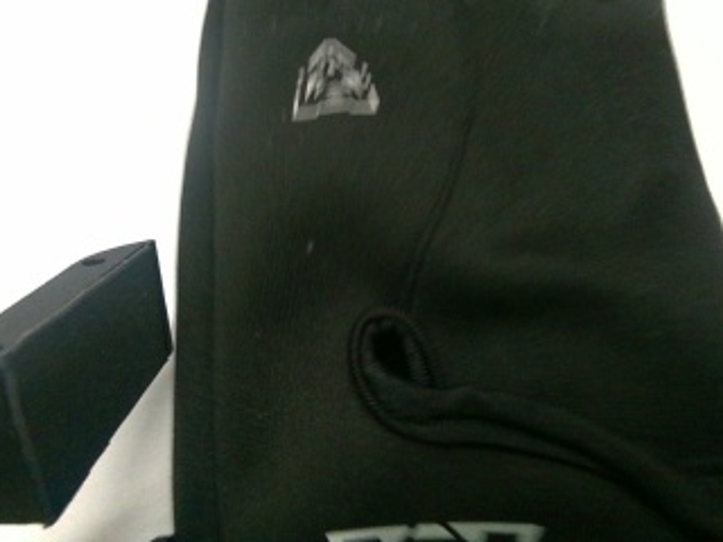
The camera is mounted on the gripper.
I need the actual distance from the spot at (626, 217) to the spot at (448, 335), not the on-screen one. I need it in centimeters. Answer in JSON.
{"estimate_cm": 4.1}
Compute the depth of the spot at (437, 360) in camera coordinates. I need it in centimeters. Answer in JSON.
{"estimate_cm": 8.3}
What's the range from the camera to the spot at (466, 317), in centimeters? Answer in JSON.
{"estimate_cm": 8.6}
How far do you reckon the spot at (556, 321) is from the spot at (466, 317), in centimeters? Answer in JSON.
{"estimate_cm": 1.5}
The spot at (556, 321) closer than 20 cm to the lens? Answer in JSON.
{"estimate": true}
